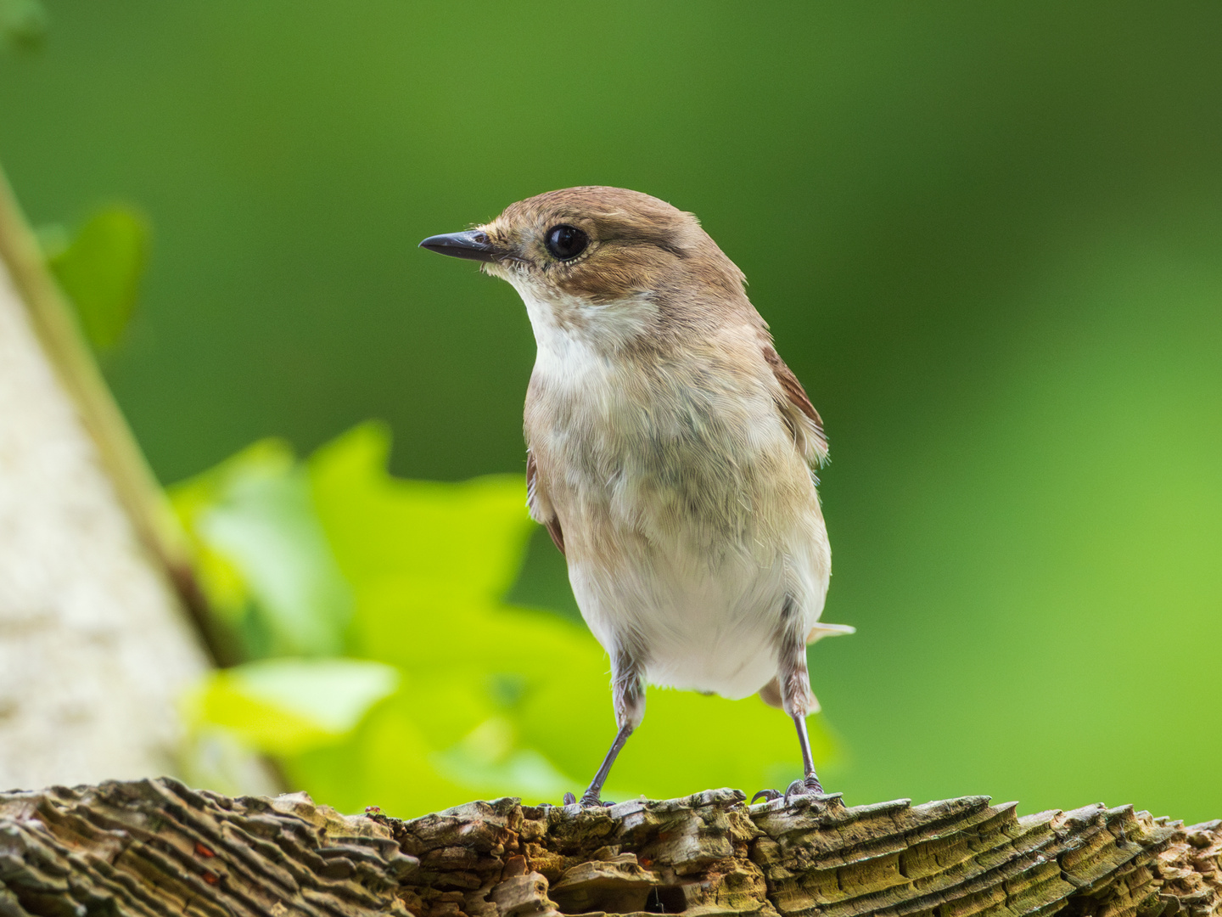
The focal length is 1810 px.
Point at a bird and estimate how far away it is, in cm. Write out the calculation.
Position in the image: (665, 455)
Opposite edges: (577, 191), (787, 802)
Size in the image = √((787 − 577)² + (802 − 191)²) = 646 px
True size ≈ 8.6 cm
Depth = focal length × true size ÷ size in the image = 1810 × 8.6 ÷ 646 = 24.1 cm
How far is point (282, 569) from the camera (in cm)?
32.0
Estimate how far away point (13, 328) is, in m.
0.329
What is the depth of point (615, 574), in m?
0.238
